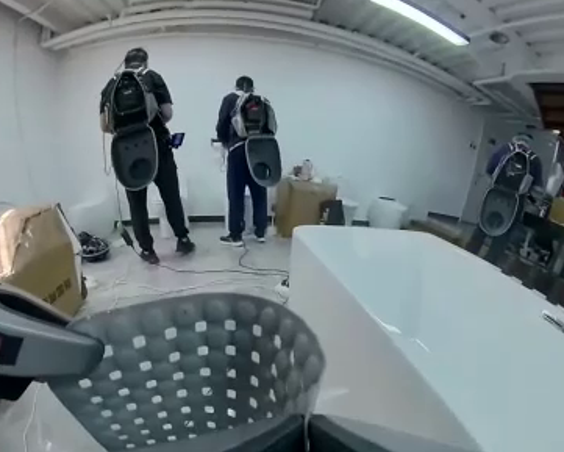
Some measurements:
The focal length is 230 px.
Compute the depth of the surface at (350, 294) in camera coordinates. The depth is 0.438 m.
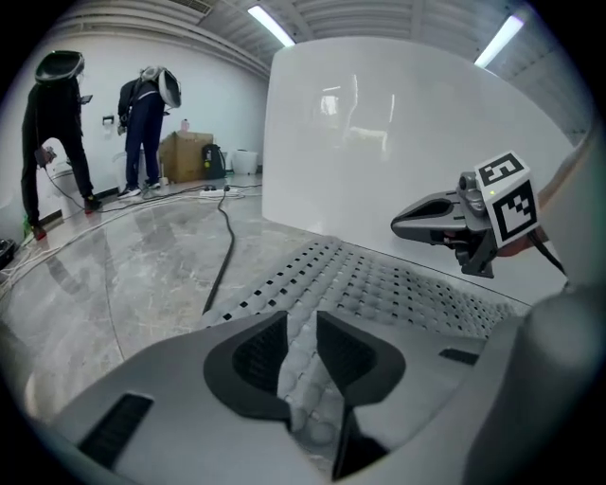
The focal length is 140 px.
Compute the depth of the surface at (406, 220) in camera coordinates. The depth is 0.177 m.
